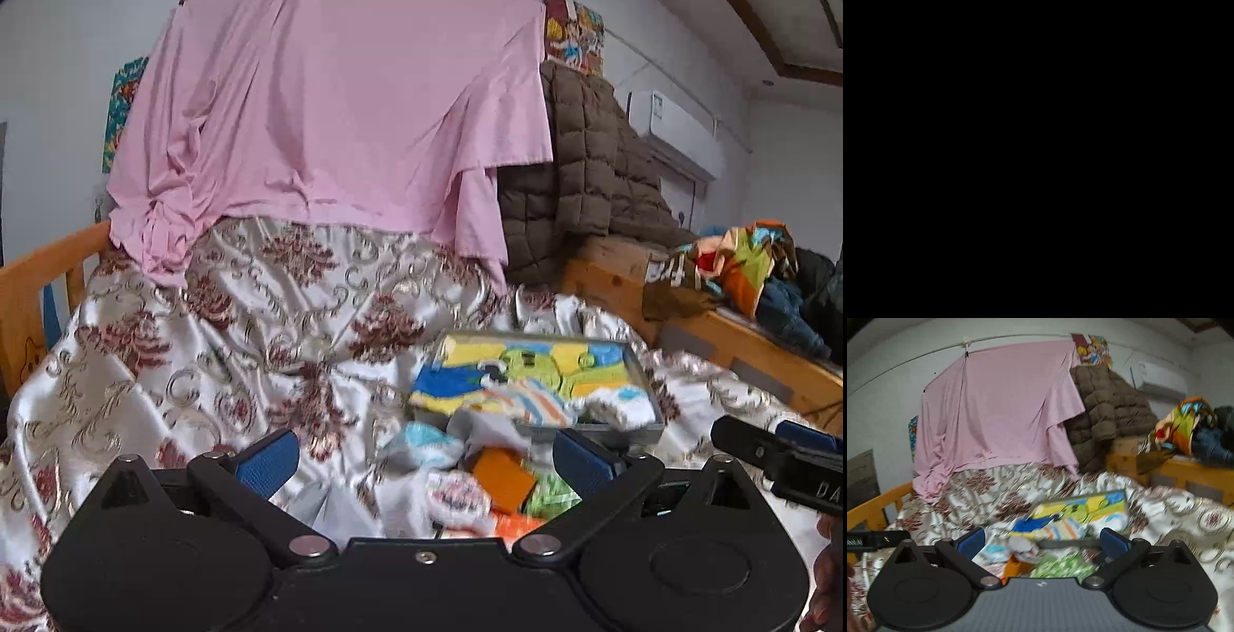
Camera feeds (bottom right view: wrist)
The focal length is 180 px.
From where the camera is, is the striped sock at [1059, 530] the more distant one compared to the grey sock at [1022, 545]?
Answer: Yes
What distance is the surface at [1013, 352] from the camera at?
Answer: ~111.3 cm
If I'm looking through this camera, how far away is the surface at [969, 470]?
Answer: ~92.9 cm
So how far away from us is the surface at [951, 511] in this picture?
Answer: ~67.5 cm
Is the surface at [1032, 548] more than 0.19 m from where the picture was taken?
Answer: Yes
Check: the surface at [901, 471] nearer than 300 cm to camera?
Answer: Yes
